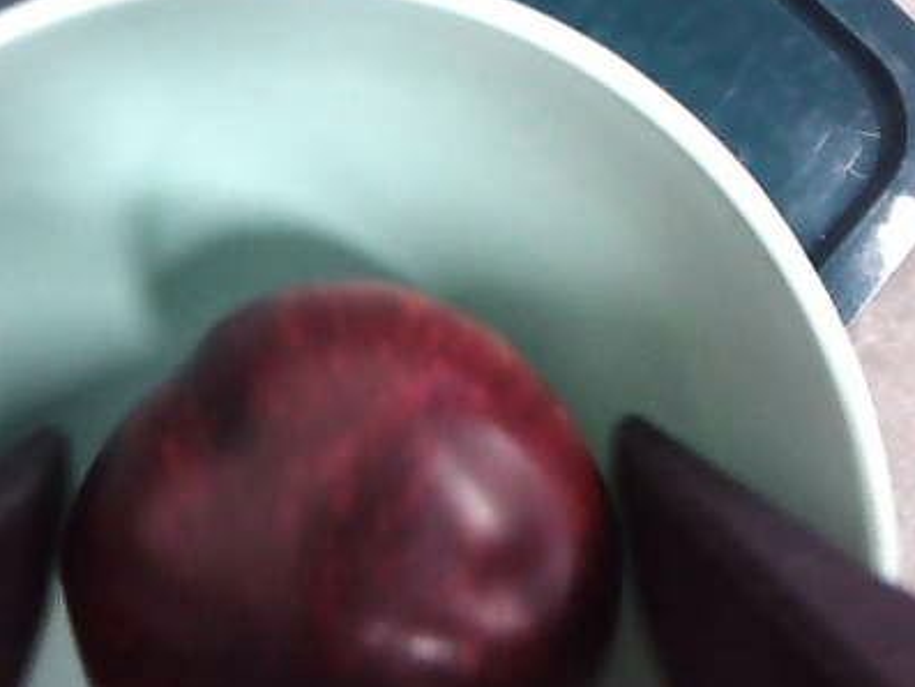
The pale green bowl at column 282, row 107 sideways from the fingers: how far? No need to be exact.
=> 1 centimetre left.
Tell me how far into the scene the plum at column 339, row 533 sits, measured from the camera.
(a) 18 centimetres
(b) 9 centimetres
=> (b) 9 centimetres
Along the hand's up/down axis, how far is the pale green bowl at column 282, row 107 from the gripper's pointing line?
(a) 3 centimetres down
(b) 3 centimetres up
=> (b) 3 centimetres up
Tell me how far into the scene the pale green bowl at column 282, row 107 sits, measured from the camera.
(a) 14 centimetres
(b) 8 centimetres
=> (a) 14 centimetres
